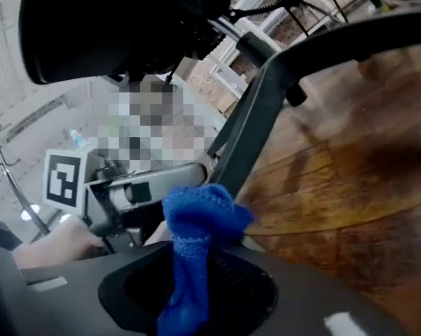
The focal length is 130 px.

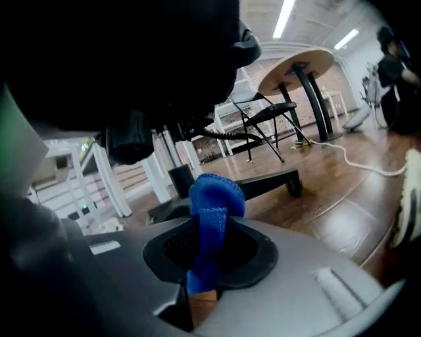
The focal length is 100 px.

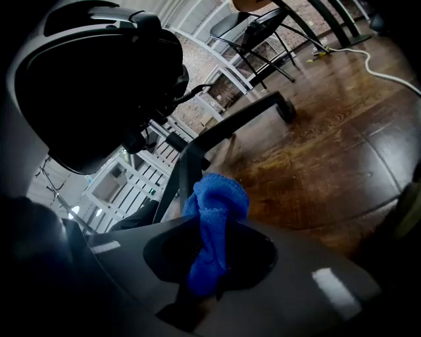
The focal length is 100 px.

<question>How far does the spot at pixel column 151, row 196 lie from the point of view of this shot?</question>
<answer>1.582 m.</answer>
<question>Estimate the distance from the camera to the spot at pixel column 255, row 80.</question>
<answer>1.504 m.</answer>
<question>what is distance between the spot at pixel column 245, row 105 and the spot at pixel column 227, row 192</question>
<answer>1.138 m.</answer>
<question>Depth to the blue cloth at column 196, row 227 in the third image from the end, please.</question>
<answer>0.092 m.</answer>
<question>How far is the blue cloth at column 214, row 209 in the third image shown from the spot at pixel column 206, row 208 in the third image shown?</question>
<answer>0.009 m.</answer>
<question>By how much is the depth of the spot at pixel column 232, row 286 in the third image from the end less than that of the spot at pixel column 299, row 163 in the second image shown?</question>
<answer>0.430 m.</answer>
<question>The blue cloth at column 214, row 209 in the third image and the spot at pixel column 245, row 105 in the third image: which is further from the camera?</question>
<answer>The spot at pixel column 245, row 105 in the third image.</answer>
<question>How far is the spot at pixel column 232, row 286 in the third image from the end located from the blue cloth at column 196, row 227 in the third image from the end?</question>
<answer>0.048 m.</answer>
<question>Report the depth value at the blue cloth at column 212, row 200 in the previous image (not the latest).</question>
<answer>0.098 m.</answer>
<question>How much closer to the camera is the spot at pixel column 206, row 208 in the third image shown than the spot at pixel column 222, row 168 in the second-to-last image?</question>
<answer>1.096 m.</answer>
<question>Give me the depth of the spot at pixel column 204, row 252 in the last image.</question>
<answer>0.088 m.</answer>
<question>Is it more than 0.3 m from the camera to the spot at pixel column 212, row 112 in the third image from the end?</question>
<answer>Yes.</answer>
